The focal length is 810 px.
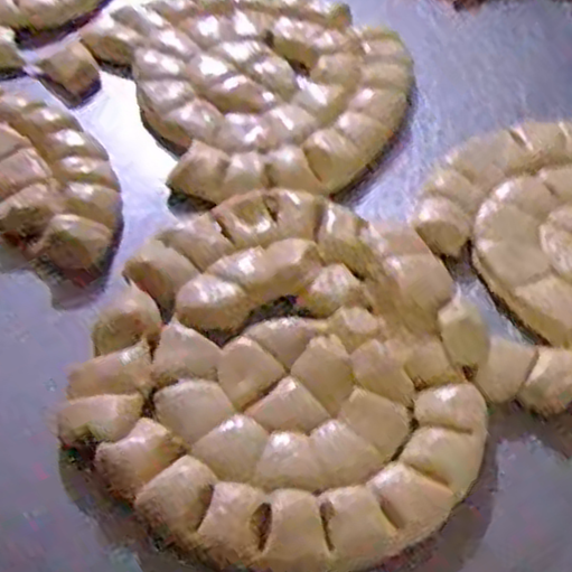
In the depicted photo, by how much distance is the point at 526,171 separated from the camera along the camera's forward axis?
68.8 centimetres

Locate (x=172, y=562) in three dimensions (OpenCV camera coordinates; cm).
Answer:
(-6.7, 16.3, 46.7)

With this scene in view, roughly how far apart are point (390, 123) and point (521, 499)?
1.191 ft

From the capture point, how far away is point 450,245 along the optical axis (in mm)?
641

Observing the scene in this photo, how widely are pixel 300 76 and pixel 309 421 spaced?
36.6 cm

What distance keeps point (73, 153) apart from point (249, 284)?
20.0 centimetres

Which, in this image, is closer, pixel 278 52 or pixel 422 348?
pixel 422 348

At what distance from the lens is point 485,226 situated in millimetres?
649

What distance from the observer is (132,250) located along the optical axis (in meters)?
0.634

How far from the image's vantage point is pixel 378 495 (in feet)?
1.603

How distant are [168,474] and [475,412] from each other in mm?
202

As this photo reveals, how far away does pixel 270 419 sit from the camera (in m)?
0.527

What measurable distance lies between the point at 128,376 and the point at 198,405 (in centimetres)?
5.2

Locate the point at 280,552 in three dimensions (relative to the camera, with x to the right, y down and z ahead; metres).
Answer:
(-0.003, 0.158, 0.471)

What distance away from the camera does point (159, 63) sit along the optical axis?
0.786 meters

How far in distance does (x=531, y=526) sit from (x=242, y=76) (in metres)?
0.473

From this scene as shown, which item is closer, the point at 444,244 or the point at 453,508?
the point at 453,508

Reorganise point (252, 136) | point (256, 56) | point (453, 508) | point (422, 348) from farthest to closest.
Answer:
point (256, 56) > point (252, 136) > point (422, 348) > point (453, 508)

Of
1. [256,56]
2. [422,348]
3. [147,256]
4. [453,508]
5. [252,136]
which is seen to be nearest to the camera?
[453,508]

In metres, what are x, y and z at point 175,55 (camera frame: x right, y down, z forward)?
(-0.104, -0.216, 0.809)

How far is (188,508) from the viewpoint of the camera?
0.481 m

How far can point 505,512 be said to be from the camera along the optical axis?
493mm

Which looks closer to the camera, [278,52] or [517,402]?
[517,402]
